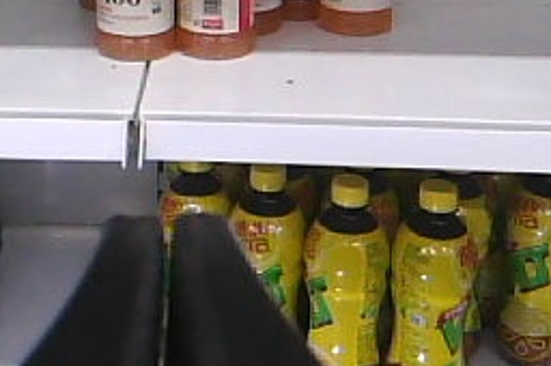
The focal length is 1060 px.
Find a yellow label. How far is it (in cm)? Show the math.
Location: (345, 263)
Endpoints: (311, 302), (379, 302)
Size in the image = 379 - 311 = 68 px
True size ≈ 5.5 cm
Distance from the camera = focal length * true size / size in the image = 1060 * 5.5 / 68 = 85.7 cm
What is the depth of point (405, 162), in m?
0.740
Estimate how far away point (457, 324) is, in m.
0.855
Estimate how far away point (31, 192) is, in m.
1.181
